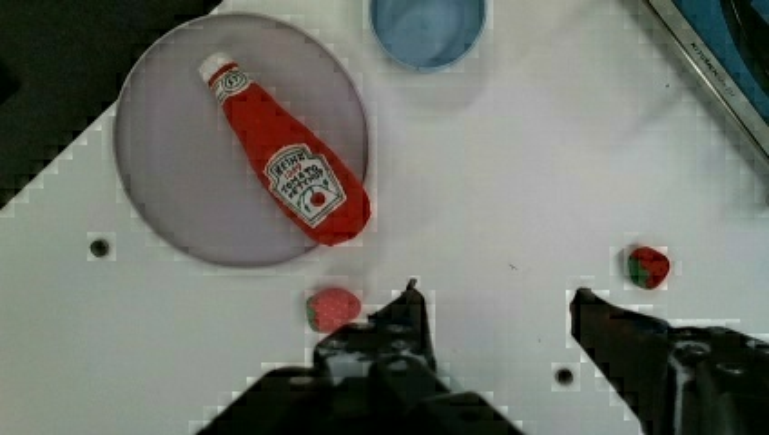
Which would the camera see as farther away: the red-green fruit or the ketchup? the red-green fruit
So how far away from us is the pale lilac plate in this picture? (in mm) A rough figure will do. Don't use digits. five hundred thirty-eight millimetres
The red-green fruit less wide than 60 millimetres? Reply YES or NO. YES
Please tell me the depth of the strawberry as seen from the camera. (in mm) A rough figure will do. Don't use digits. five hundred forty-three millimetres
